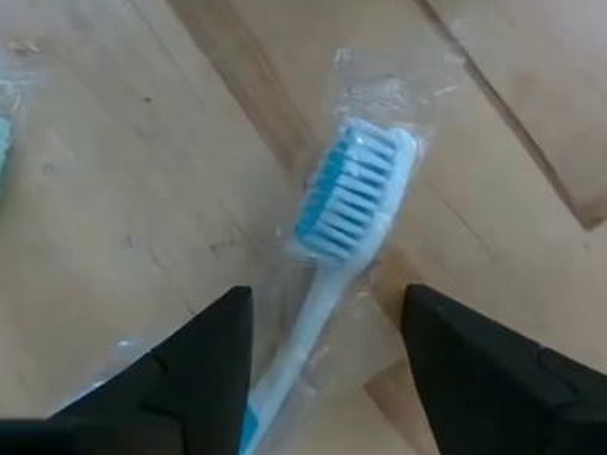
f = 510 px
Checking: how far is the spot at 88,388 from my camera right now (centimetres)? Just the number.
12.0
For the log: distance between the spot at 47,363 and the spot at 543,247 (centimetres)? Just the number.
11.6
Is there a wrapped blue-bristled toothbrush in view? Reply YES or NO.
YES
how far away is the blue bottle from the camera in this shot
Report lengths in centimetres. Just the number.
Blue bottle not found
